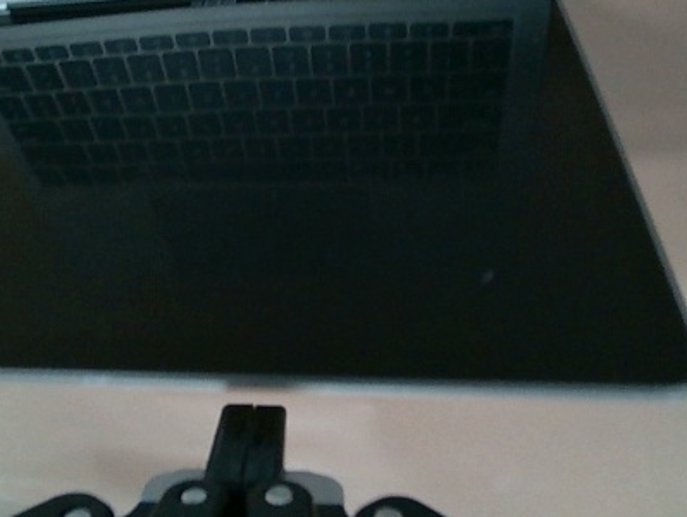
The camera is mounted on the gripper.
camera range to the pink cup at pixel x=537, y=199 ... no pink cup in view
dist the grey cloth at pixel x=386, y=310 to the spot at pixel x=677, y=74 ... not in the image
pixel of the laptop ... x=228, y=166
closer: the spot at pixel x=205, y=330 or the spot at pixel x=477, y=52 ... the spot at pixel x=205, y=330
